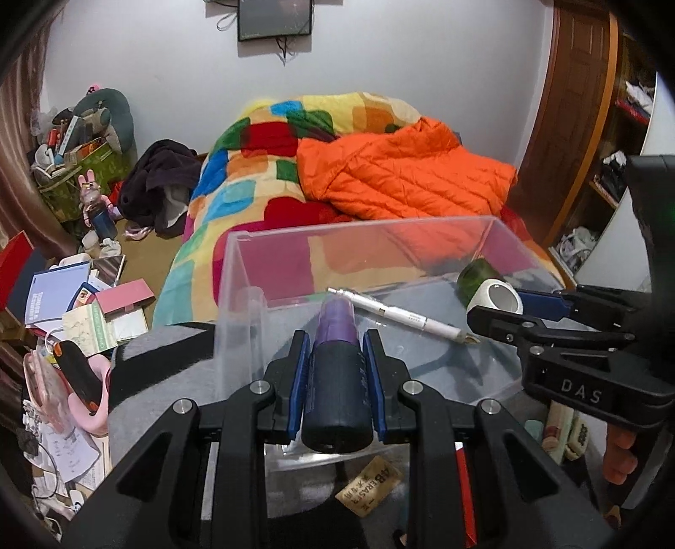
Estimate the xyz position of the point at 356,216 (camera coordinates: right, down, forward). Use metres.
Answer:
(0.034, -0.101, 0.458)

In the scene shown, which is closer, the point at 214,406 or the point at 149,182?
the point at 214,406

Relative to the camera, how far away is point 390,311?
0.716ft

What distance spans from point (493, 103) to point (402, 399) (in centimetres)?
224.5

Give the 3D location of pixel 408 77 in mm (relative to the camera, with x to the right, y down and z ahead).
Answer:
(450, -1247, 1261)

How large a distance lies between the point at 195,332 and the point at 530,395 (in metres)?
0.246

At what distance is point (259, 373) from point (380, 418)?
0.446 ft

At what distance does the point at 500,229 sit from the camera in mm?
221

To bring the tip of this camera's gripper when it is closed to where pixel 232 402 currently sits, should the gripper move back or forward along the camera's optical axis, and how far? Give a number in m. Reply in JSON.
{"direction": "back", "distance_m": 0.063}

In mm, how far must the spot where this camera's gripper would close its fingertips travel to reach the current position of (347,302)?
23

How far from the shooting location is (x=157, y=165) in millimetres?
625

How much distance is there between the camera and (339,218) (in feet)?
1.511

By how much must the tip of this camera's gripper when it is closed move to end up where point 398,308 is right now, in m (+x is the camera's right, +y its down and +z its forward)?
(0.054, -0.004, 0.089)

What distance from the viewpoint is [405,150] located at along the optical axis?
51.1 centimetres

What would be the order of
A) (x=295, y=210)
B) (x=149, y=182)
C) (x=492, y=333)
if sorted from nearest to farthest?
(x=492, y=333)
(x=295, y=210)
(x=149, y=182)

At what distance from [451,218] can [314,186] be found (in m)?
0.350

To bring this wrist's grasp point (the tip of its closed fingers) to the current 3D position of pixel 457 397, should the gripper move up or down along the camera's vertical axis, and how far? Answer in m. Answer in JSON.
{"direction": "down", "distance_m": 0.062}

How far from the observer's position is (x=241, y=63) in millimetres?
1033

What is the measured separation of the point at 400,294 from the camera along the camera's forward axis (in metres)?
0.247

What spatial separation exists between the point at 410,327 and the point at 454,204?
31.5 centimetres

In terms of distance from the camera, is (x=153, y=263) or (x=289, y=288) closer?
(x=289, y=288)

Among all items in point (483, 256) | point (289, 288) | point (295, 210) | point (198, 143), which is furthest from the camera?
point (198, 143)

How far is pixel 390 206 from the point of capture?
0.422 meters

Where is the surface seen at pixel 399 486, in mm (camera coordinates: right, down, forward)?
(40, 138, 122)

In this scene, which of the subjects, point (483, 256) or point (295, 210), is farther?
point (295, 210)

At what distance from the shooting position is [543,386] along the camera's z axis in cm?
7.2

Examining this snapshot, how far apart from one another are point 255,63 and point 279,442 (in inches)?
64.79
